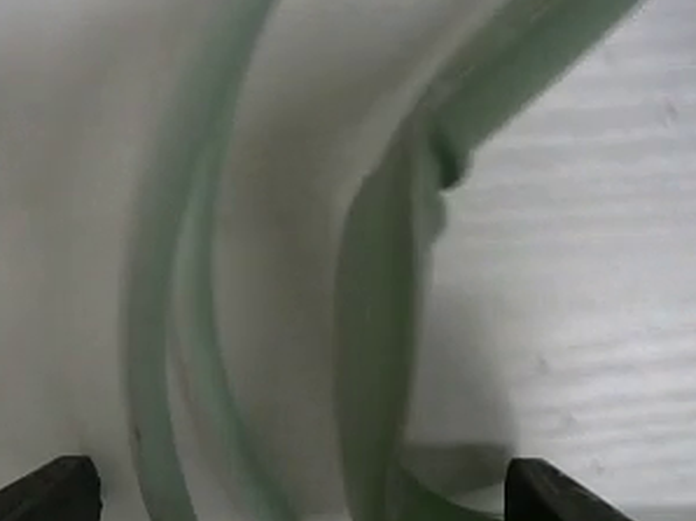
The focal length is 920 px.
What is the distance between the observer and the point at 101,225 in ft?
0.46

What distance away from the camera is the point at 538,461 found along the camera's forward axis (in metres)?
0.14

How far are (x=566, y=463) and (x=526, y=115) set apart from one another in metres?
0.06

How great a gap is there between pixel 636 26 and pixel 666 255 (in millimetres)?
35

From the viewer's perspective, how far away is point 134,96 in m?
0.13

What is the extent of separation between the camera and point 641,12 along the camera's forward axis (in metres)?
0.14

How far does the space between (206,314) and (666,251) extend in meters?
0.07

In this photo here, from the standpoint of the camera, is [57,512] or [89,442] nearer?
[57,512]

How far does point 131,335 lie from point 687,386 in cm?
9.1

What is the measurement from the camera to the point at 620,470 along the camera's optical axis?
0.15 meters

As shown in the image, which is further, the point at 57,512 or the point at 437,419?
the point at 437,419

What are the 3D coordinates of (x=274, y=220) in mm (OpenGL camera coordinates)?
(-11, 6, -140)

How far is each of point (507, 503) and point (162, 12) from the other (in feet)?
0.29

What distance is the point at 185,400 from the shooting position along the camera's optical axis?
14.7 cm

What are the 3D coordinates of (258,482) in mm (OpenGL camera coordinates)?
(-15, -38, -152)

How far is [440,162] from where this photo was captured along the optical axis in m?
0.14

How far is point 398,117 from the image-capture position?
0.14 m

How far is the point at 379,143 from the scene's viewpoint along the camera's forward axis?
0.452 feet

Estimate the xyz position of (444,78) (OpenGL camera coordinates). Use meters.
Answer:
(0.014, 0.026, -0.136)

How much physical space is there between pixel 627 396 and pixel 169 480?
0.08 meters
